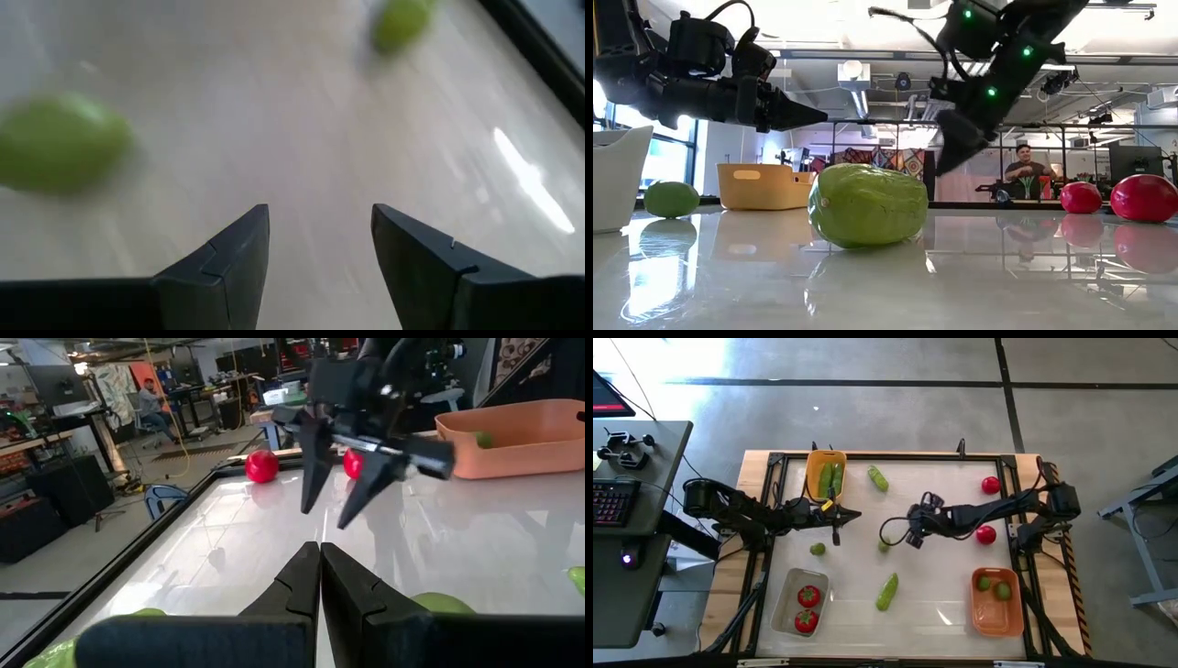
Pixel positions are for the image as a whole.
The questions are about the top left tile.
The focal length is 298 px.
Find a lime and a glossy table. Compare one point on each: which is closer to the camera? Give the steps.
Lime: pixel (59, 142), depth ≈ 12.9 cm
Glossy table: pixel (525, 175), depth ≈ 22.9 cm
Depths: 12.9 < 22.9
Answer: lime
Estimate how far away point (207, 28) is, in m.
0.209
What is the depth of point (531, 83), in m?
0.267
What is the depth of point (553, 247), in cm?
21.2
